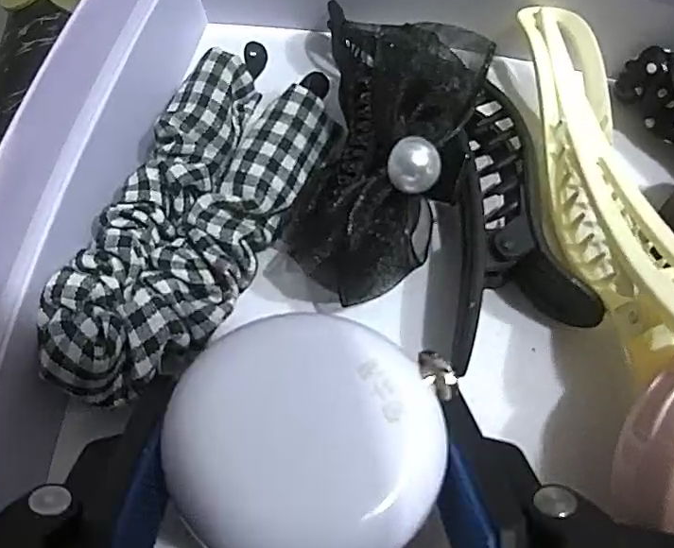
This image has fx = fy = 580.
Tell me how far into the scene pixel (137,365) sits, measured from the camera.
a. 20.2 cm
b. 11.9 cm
b.
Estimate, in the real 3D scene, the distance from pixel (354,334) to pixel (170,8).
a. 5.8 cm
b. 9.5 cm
b.
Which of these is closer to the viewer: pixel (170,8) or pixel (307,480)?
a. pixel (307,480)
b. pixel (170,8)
a.
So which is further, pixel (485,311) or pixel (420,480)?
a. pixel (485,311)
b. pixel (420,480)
a.
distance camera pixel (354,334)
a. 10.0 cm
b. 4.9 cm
a.
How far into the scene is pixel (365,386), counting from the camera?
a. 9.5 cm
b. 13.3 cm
a.
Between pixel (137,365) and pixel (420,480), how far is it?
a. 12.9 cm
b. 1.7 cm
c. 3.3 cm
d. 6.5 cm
d.
